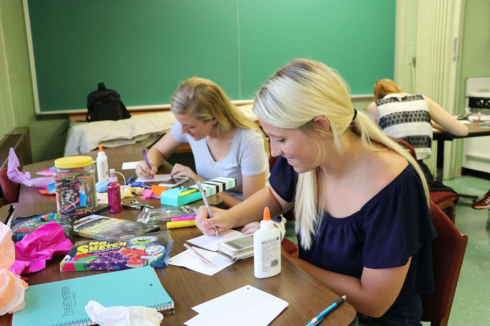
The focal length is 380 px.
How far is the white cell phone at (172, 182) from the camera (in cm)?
180.9
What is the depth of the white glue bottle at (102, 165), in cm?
181.9
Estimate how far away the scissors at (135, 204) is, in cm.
147.1
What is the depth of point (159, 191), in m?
1.68
